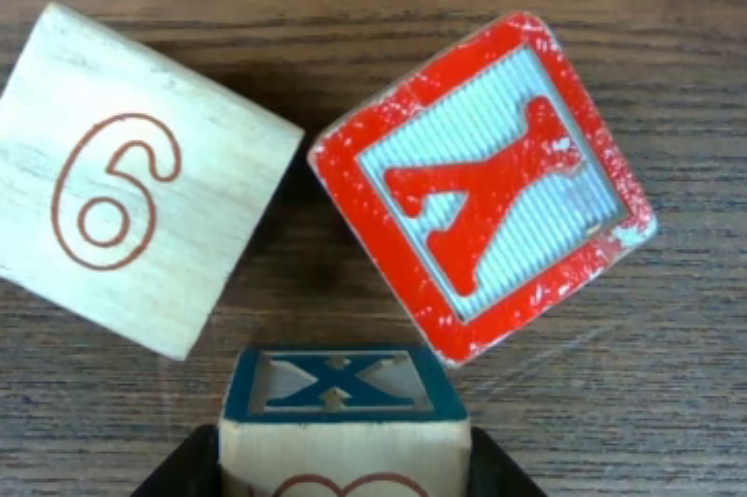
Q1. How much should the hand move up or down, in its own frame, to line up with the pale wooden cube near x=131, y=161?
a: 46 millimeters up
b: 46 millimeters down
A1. a

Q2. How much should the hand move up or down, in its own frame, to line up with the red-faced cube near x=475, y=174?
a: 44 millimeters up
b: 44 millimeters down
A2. a

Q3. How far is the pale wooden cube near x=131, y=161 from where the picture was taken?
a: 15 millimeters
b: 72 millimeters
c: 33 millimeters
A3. b

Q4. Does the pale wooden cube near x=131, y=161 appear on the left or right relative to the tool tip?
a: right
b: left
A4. b

